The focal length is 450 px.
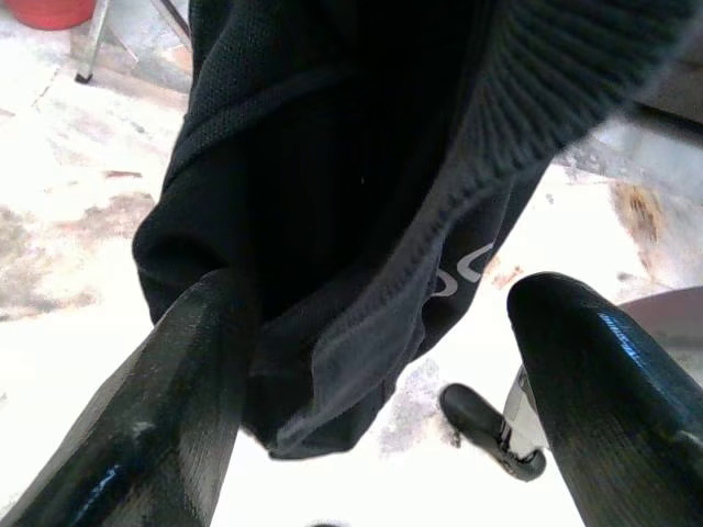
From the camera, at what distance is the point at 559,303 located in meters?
0.082

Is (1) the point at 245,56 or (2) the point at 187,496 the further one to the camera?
(1) the point at 245,56

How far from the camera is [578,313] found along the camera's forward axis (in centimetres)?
7.6

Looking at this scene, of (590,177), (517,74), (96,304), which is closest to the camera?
(517,74)

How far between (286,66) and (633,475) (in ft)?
0.293

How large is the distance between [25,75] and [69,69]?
0.259ft

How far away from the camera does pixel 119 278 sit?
72.9 cm

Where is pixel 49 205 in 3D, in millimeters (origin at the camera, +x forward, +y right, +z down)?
(769, -530, -102)

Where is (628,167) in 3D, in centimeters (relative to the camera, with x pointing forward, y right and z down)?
(103.9, 65.0, -22.9)

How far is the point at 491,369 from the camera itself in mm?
748

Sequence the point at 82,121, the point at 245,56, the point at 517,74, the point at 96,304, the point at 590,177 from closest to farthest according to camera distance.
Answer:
the point at 517,74 → the point at 245,56 → the point at 96,304 → the point at 82,121 → the point at 590,177

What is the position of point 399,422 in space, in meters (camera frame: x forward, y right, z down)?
(0.679, 0.069, 0.243)

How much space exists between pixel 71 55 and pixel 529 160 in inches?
45.34

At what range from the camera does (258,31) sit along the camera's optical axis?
3.23 inches

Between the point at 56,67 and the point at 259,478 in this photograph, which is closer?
the point at 259,478

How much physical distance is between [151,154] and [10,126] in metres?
0.260

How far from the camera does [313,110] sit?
0.093m

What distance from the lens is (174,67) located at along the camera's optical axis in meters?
0.961

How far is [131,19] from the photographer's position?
1025 mm

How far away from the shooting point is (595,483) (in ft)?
0.224

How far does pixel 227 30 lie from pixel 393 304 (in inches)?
2.39

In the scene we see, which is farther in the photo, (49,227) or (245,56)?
(49,227)

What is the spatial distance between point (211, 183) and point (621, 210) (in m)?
1.087
